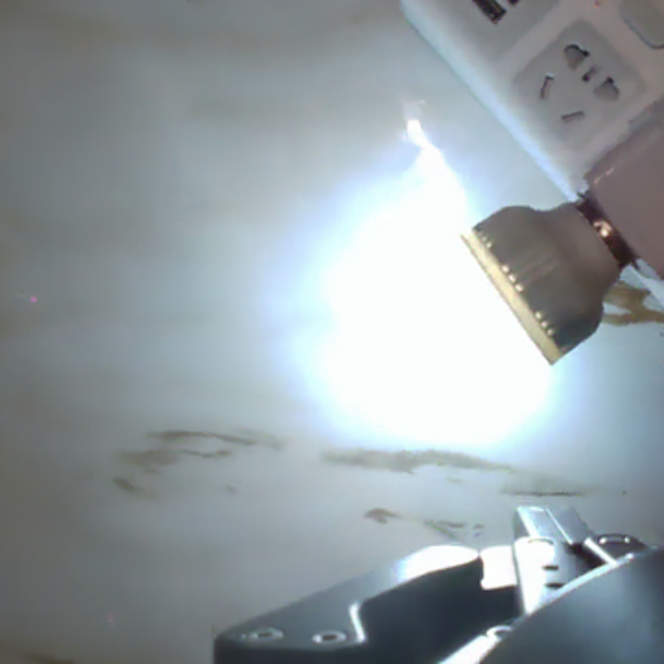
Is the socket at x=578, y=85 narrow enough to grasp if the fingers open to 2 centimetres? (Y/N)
N.
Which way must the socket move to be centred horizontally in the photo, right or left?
Left.
